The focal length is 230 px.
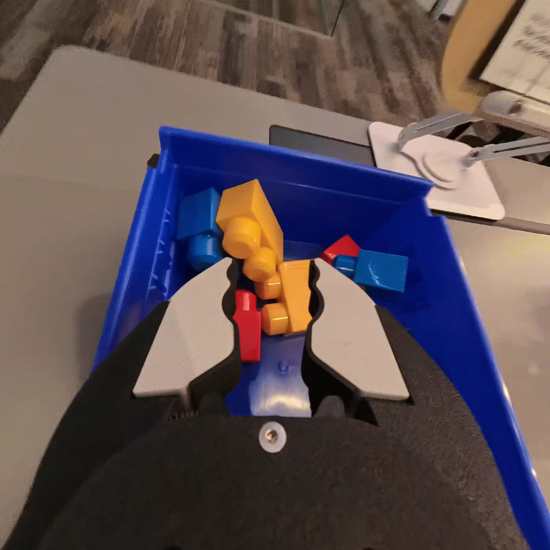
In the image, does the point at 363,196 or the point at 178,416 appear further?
the point at 363,196

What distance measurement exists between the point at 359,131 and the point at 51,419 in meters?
0.49

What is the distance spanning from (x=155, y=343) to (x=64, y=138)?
29.8 centimetres

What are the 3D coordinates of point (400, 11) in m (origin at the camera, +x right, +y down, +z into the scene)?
(1.422, -2.989, 2.613)

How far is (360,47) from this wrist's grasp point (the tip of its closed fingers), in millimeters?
2881

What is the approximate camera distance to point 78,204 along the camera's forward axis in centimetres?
22.0

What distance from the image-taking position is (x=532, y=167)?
0.46m

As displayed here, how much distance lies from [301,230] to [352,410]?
0.647 ft

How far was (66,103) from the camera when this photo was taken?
25.9cm

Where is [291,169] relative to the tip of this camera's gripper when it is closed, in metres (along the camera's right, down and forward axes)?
(0.014, -0.073, 0.034)

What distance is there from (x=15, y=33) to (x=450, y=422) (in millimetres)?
2274

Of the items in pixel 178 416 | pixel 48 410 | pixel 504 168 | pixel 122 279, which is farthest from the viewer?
pixel 504 168

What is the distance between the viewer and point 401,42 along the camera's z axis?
7.519ft

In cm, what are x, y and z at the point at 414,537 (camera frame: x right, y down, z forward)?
(2.3, 4.3, 3.8)

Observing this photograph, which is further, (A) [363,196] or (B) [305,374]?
(A) [363,196]

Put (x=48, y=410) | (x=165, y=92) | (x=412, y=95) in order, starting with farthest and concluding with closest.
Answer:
1. (x=412, y=95)
2. (x=165, y=92)
3. (x=48, y=410)

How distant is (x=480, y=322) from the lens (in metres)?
0.15

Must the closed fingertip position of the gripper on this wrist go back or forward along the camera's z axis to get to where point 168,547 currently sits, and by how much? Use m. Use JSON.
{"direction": "back", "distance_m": 0.108}

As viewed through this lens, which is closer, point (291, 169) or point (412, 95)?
point (291, 169)

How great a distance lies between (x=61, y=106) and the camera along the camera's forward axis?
0.840ft

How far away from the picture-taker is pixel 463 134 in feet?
6.11

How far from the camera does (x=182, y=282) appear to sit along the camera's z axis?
188 millimetres

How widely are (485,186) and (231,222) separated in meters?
0.46

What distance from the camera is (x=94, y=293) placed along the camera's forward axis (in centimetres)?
19.6

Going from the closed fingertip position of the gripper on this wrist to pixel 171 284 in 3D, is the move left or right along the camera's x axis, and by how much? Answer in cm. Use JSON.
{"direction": "left", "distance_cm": 7.5}

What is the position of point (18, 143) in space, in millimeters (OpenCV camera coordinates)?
(-253, -129, 228)

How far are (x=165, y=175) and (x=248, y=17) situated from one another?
2.60 metres
